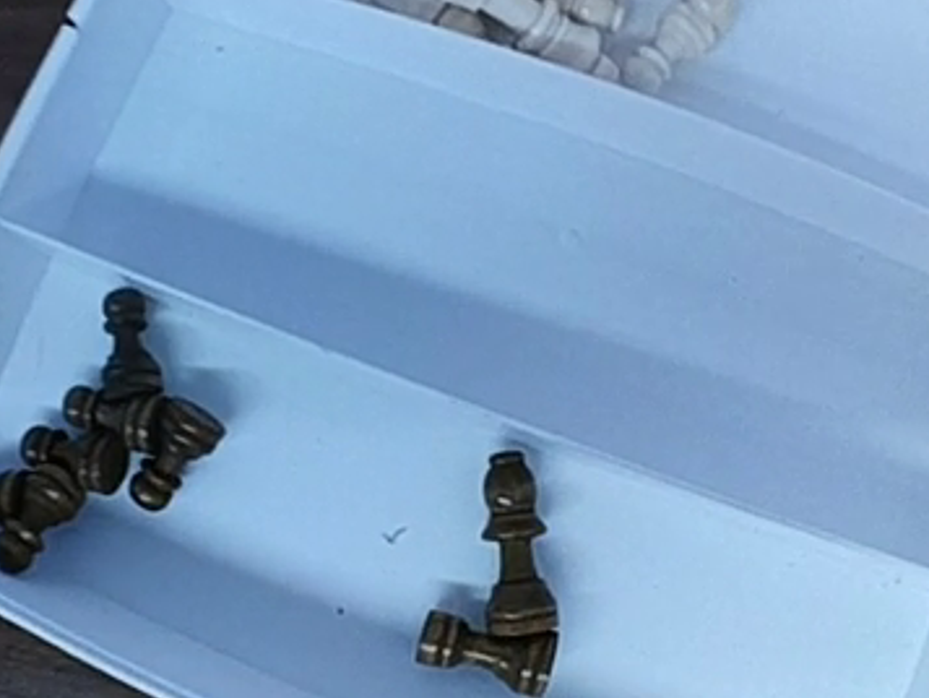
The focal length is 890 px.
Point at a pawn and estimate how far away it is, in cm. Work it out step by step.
Pixel: (188, 433)
Edge pixels: (155, 510), (199, 406)
Apparent size = sqrt((199 - 155)**2 + (510 - 406)**2) = 113 px
Physical size ~ 2.8 cm
Distance from the camera = focal length * physical size / apparent size = 890 * 2.8 / 113 = 22.1 cm
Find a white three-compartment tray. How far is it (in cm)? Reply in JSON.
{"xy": [774, 308], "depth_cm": 21.0}
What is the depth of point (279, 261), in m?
0.23
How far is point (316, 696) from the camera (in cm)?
19.9
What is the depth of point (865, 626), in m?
0.19
